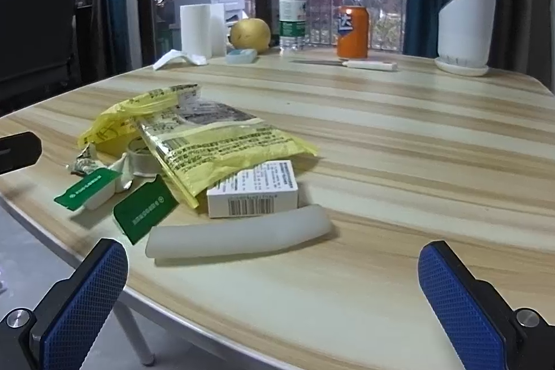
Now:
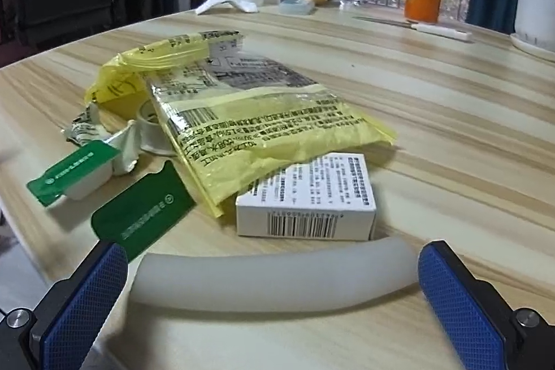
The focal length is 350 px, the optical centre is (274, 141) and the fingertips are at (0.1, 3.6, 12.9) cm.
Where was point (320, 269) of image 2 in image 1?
[264, 227]
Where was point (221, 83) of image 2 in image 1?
[188, 122]
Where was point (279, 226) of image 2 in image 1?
[236, 208]
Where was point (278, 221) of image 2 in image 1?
[235, 204]
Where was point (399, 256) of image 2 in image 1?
[315, 216]
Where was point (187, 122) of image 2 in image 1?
[169, 147]
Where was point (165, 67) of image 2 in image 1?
[149, 112]
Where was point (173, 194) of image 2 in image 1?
[163, 196]
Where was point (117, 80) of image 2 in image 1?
[104, 127]
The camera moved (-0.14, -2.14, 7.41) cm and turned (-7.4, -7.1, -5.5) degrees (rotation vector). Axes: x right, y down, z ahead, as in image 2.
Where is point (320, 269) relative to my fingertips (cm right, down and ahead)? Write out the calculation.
In image 1: (264, 227)
Lens distortion: small
Corrected for the turn = (264, 227) rotated by (7.4, 7.1, 5.5) degrees = (301, 181)
Shift in y = 181 − 269 = -88 px
Pixels from centre = 181 − 141 = 40 px
Depth = (focal length × move down − pixels from centre × move ahead) ÷ shift = (350 × (-2.14) − 40 × 7.41) ÷ (-88) = (-749 − 296.4) ÷ (-88) = -1045.4 ÷ (-88) = 11.9 cm
Right of the camera ≈ 1.6 cm
Down from the camera ≈ 4.5 cm
From the fingertips = (right, down, depth) − fingertips = (1.6, 4.5, 11.9) − (0.1, 3.6, 12.9) = (1.5, 0.9, -1.0) cm
Is that point where the fingertips would close? yes
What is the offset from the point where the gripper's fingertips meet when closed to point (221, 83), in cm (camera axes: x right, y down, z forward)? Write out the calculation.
In image 1: (188, 122)
Lens distortion: too large to triangulate
Depth by eye ≈ 17.0 cm
Right of the camera = (x − centre x) × depth ÷ focal length = (221 − 274) × 17.0 ÷ 350 = -2.6 cm
Down from the camera = (y − centre y) × depth ÷ focal length = (83 − 141) × 17.0 ÷ 350 = -2.8 cm
From the fingertips = (right, down, depth) − fingertips = (-2.6, -2.8, 17.0) − (0.1, 3.6, 12.9) = (-2.7, -6.4, 4.1) cm
Is that point where the fingertips would close? no
